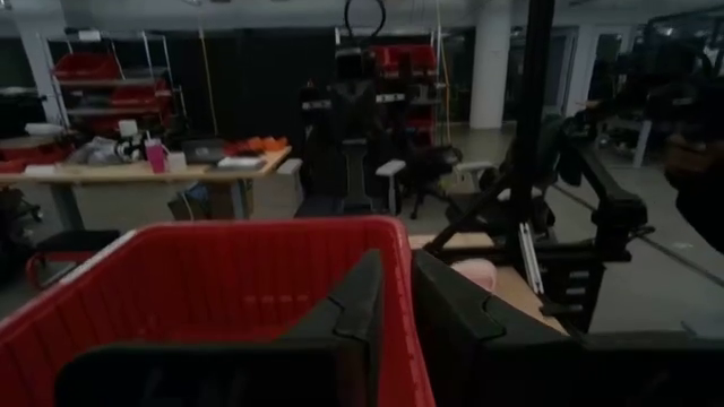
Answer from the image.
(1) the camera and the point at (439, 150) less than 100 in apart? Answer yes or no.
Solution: No.
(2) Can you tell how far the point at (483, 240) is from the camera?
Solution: 97.2 cm.
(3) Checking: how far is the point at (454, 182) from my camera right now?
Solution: 358.5 cm.
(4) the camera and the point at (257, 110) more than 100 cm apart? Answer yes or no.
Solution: Yes.
